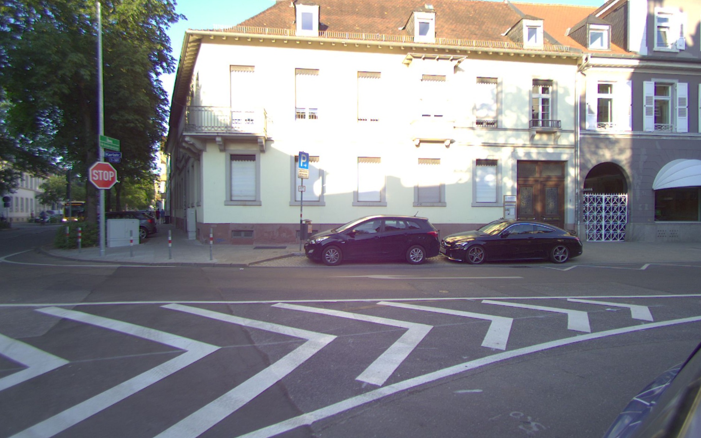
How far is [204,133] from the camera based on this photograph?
1451 centimetres

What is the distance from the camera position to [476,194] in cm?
1660

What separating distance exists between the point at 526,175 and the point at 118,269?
16.3 m

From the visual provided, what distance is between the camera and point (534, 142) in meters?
16.8

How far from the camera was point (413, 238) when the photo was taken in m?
11.5

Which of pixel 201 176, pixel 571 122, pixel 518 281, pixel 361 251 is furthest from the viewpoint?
pixel 571 122

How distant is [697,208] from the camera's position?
19058 mm

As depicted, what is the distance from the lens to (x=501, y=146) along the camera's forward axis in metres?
16.7

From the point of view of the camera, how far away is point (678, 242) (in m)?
16.3

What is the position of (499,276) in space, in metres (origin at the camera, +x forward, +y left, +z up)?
(9.04, -3.62, -1.35)

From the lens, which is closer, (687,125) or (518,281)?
(518,281)

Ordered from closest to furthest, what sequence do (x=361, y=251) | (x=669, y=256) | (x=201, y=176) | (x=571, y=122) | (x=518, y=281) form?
(x=518, y=281), (x=361, y=251), (x=669, y=256), (x=201, y=176), (x=571, y=122)

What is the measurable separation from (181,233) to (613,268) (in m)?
19.8

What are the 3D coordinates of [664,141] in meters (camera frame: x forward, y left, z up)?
(17.60, -14.85, 3.51)

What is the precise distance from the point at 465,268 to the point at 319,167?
7943mm

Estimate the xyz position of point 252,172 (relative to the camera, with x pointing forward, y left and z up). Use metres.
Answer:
(15.66, 4.15, 1.89)

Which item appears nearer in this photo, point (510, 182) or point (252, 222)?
point (252, 222)

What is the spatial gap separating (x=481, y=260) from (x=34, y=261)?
1424 cm

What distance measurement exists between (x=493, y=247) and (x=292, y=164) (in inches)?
336

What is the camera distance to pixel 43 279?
818 centimetres

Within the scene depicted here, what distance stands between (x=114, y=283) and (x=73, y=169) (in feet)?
34.8

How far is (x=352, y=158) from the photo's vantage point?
15.9 meters
